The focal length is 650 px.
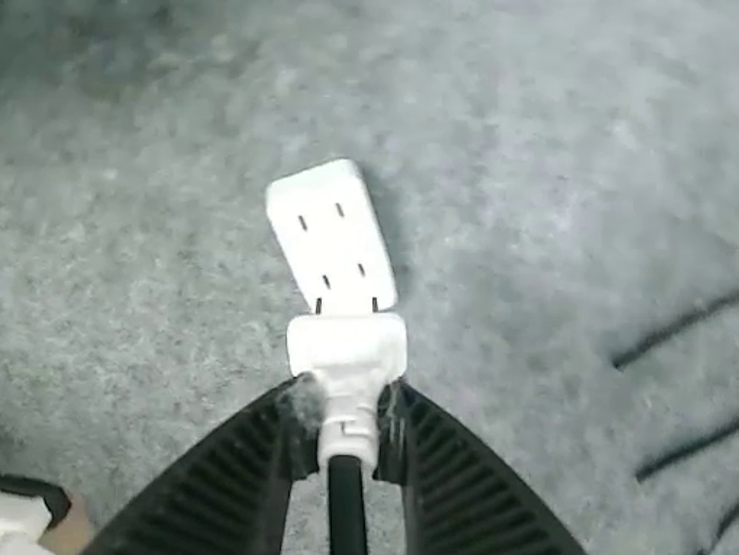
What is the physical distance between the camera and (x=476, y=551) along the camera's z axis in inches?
3.43

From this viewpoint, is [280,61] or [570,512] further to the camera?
[570,512]

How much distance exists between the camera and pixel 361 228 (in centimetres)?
20.6

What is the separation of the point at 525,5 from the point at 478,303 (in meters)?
0.102

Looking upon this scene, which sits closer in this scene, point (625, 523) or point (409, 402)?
point (409, 402)

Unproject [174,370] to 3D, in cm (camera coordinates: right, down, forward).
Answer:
(-7.2, 3.4, 24.3)

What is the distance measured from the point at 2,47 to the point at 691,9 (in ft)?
0.717

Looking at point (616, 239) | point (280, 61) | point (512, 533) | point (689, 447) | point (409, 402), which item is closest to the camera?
point (512, 533)

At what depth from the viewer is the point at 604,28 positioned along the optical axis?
0.702ft

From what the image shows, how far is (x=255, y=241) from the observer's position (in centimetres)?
22.9

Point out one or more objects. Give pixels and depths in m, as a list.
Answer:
- white plug (345,347): 0.128 m
- outlet block (332,238): 0.206 m

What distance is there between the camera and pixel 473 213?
230 millimetres

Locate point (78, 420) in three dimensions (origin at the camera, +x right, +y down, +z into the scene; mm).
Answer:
(-108, 54, 248)

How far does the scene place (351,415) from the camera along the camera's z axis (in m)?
0.119

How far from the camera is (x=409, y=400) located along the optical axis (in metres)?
0.123

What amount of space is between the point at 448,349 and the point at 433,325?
0.47 inches

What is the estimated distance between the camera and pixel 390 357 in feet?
0.425

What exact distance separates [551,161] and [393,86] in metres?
0.060
